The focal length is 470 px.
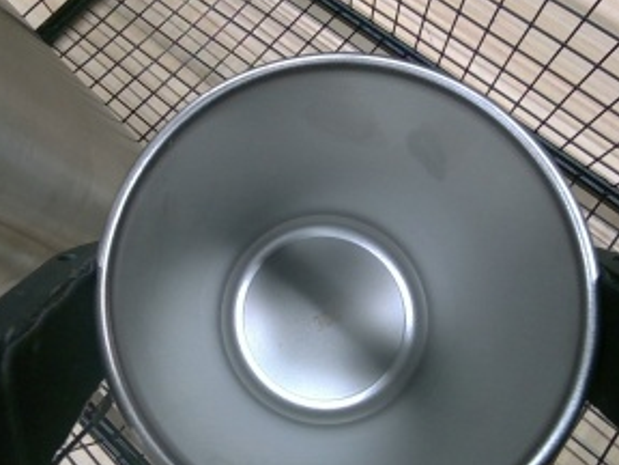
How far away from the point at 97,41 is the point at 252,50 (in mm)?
81

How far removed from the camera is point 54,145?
0.118 meters

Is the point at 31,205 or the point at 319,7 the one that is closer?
the point at 31,205

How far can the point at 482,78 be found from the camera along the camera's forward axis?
216mm

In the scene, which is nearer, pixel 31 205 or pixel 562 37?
pixel 31 205

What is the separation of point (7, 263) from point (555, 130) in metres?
0.213

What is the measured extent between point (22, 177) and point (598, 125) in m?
0.222

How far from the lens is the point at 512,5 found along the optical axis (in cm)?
22.4

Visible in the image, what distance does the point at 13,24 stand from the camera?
0.342 ft

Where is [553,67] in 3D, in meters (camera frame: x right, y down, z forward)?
(0.111, -0.075, 0.216)

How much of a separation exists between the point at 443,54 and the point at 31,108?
0.178 metres

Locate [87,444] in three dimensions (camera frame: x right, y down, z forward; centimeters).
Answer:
(-8.8, 8.4, 18.1)

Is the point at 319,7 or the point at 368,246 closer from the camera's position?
the point at 368,246

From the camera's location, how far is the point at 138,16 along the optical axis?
234 mm

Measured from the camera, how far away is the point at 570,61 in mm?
216

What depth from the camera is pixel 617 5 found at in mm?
223

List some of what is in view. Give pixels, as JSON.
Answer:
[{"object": "small steel cup", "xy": [325, 315]}]

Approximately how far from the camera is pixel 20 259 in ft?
0.420
